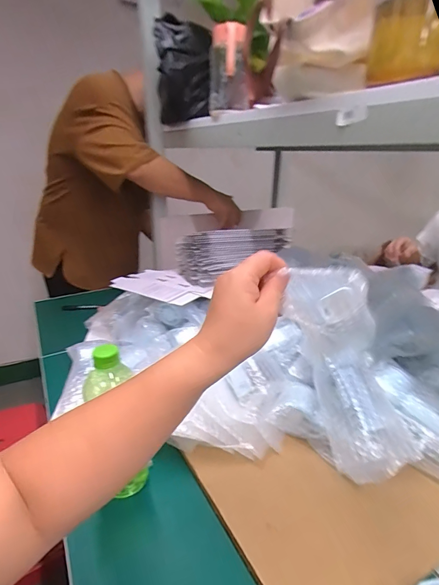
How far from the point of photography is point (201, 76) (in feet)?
2.280

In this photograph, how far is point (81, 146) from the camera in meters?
0.860

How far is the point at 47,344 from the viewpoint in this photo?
3.346ft

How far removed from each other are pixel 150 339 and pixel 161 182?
15.95 inches

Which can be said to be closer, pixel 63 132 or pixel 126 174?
pixel 126 174

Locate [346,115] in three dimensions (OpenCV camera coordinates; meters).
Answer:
(0.155, -0.217, 0.423)

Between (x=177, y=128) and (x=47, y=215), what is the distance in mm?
554

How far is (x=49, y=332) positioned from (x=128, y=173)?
534 mm

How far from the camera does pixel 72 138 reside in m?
0.878

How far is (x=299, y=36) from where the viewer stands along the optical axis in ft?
1.342

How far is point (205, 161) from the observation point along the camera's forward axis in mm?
828

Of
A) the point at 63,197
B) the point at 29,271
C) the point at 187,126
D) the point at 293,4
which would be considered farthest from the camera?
the point at 29,271

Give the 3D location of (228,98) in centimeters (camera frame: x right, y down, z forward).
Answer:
(1.7, -37.0, 65.7)

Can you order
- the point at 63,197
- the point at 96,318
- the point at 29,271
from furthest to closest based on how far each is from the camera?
the point at 29,271
the point at 63,197
the point at 96,318

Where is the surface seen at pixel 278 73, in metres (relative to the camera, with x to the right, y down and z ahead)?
(0.082, -0.301, 0.475)

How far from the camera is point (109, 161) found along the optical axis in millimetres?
834

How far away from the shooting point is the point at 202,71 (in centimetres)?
68.8

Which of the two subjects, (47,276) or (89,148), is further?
(47,276)

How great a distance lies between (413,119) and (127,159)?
1.965 feet

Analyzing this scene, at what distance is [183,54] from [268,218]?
583 millimetres

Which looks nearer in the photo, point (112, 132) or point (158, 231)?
point (112, 132)

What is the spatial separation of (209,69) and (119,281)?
19.46 inches

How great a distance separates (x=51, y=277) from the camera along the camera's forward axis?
1.179 metres
